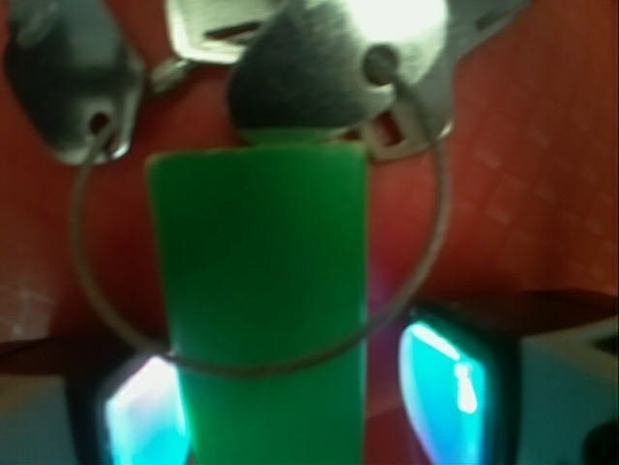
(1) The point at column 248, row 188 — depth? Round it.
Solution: About 4 centimeters.
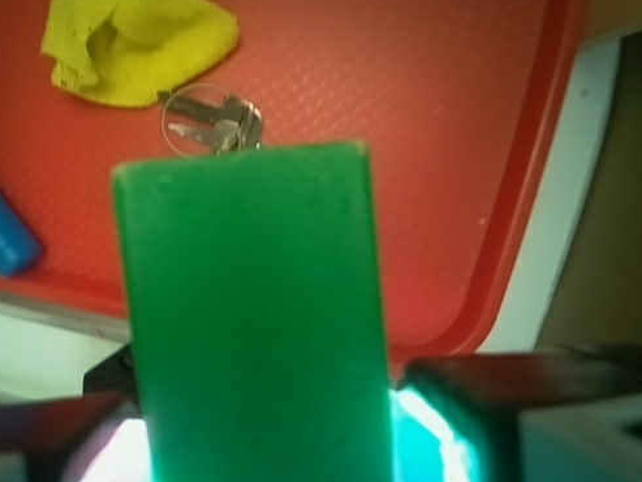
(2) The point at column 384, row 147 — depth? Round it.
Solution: About 28 centimeters.
